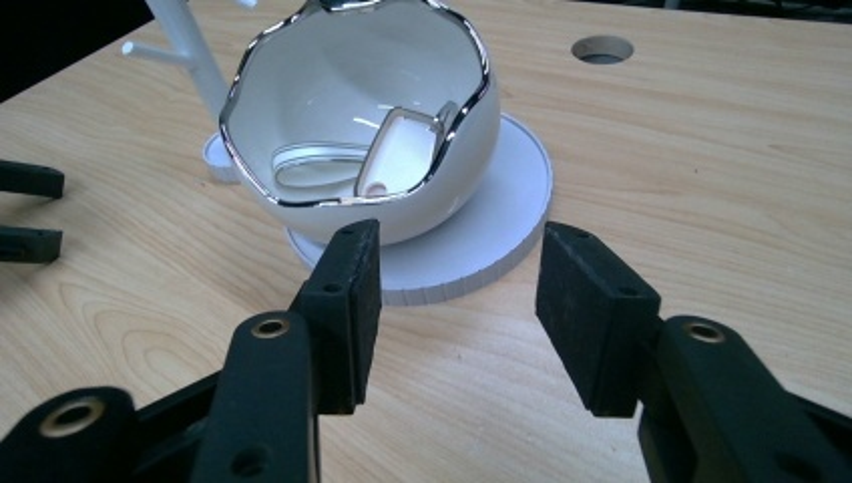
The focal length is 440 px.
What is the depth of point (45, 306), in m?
0.267
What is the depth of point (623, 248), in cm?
23.6
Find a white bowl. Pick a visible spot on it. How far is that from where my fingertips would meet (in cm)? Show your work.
Where the fingertips would meet: at (459, 266), depth ≈ 11.2 cm
White bowl: at (358, 125), depth ≈ 26.1 cm
Ahead = object depth - fingertip depth = 26.1 - 11.2 = 14.9 cm
Right of the fingertips ≈ -4.9 cm
Down from the fingertips ≈ -7.5 cm
Straight-line distance = √(ahead² + right² + down²) = √(14.9² + (-4.9)² + (-7.5)²) = 17.4 cm
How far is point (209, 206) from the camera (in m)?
0.305
